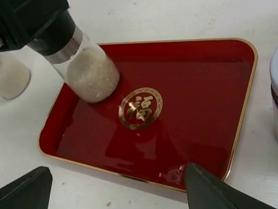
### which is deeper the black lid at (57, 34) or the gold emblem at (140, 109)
gold emblem

